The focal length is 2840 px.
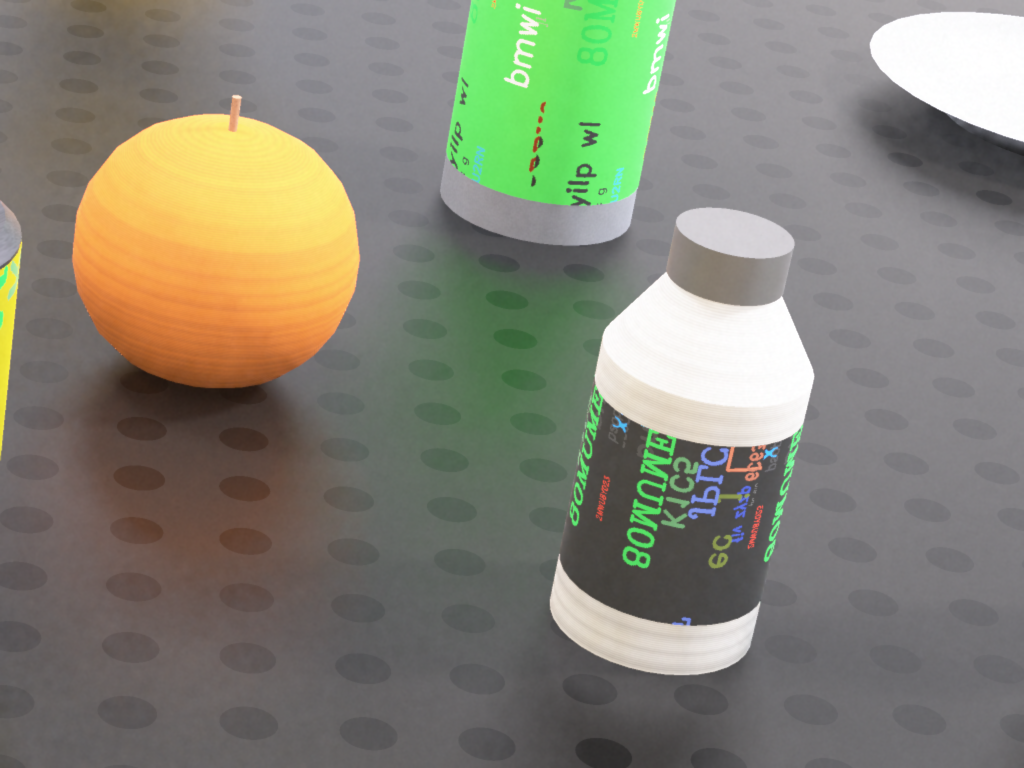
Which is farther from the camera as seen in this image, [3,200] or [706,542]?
[3,200]

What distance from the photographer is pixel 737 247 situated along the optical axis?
0.697 m

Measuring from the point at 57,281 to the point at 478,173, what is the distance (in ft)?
0.531

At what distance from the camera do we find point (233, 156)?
797mm

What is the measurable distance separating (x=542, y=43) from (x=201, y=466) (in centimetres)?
22.5

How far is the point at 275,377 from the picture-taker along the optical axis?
0.824 meters

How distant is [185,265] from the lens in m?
0.785

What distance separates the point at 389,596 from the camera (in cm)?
74.2

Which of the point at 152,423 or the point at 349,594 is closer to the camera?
the point at 349,594

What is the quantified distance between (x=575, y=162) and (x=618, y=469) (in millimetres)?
263

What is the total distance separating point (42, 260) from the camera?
89.1cm

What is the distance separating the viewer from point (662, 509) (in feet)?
2.329

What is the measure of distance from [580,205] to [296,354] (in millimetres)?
184

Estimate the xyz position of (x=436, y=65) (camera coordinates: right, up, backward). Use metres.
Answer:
(-0.030, 0.125, -1.111)

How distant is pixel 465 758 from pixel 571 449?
6.79 inches

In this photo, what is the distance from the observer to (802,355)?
0.715m

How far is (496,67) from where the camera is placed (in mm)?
951

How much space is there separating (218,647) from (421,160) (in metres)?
0.348

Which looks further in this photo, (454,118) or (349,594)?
(454,118)

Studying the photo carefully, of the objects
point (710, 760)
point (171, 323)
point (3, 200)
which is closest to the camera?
point (710, 760)

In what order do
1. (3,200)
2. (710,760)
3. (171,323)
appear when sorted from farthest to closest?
(3,200), (171,323), (710,760)

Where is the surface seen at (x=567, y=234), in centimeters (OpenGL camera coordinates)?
(1.9, 5.1, -97.0)

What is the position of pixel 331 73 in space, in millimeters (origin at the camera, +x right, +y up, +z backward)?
(-69, 119, -1084)
